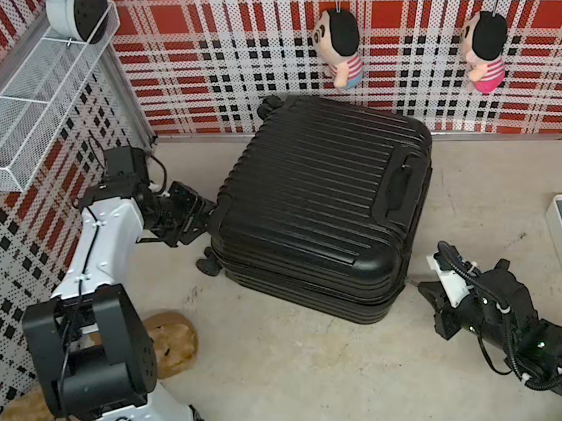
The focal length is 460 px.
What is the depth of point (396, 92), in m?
1.202
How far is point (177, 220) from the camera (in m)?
0.774
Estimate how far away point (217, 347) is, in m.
0.895
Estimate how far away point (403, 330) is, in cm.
89.5
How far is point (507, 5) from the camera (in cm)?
100.3
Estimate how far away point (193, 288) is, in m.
0.962
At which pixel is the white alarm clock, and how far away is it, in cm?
(77, 2), 79.5 cm
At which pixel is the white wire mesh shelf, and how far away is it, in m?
(9, 144), 0.705 m
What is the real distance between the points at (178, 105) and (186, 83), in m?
0.082
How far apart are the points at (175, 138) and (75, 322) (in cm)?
86.4
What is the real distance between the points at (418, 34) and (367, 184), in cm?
41.0
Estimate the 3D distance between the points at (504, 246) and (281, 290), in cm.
50.0
